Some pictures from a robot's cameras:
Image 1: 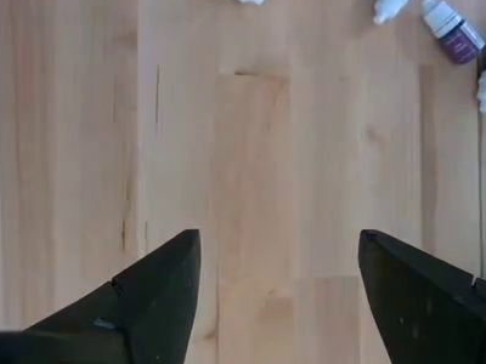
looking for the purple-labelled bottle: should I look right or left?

right

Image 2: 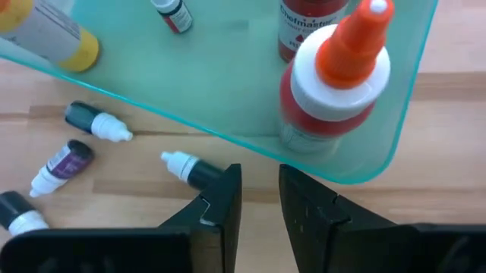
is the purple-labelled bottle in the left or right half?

left

